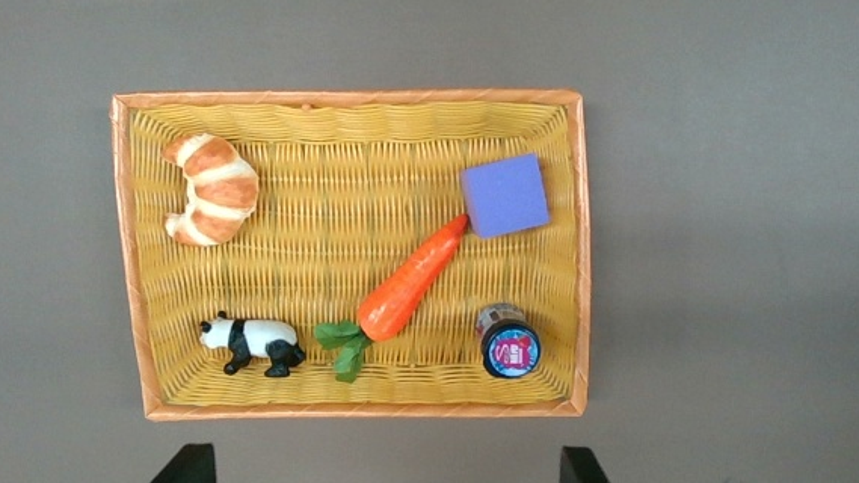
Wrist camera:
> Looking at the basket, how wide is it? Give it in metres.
0.273
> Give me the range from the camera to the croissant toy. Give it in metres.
0.500
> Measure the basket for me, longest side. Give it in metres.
0.396
